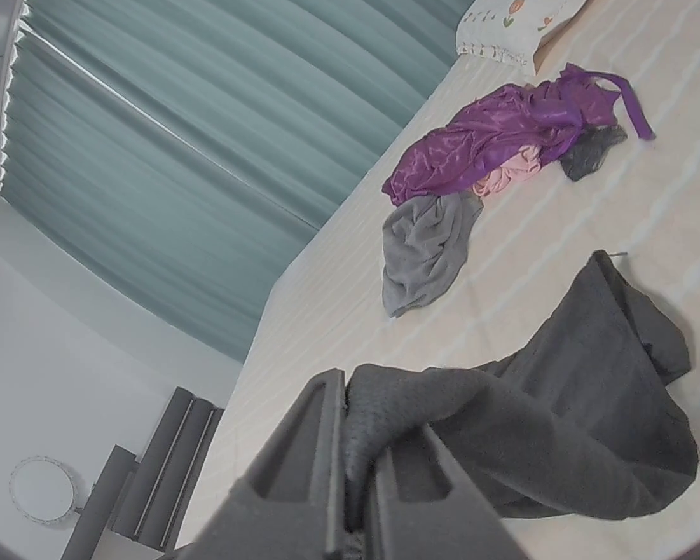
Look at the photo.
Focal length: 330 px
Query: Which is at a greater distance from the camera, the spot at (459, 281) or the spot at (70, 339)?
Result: spot at (70, 339)
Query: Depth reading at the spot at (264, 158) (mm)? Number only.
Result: 1707
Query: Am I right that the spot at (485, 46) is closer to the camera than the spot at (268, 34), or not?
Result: yep
